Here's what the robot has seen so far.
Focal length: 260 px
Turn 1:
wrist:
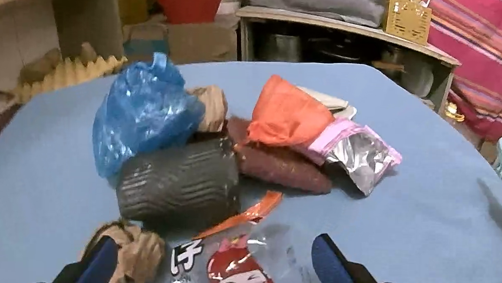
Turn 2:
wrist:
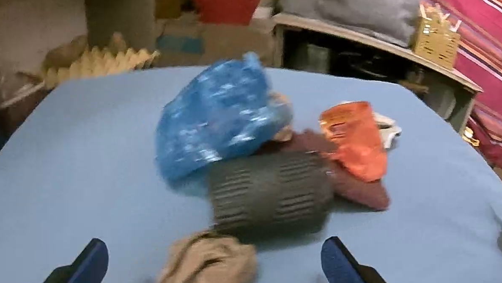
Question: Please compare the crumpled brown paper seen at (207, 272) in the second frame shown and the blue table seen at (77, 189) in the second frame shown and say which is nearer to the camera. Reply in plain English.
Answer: Looks like the crumpled brown paper.

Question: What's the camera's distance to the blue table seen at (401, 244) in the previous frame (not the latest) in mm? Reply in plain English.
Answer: Roughly 155 mm.

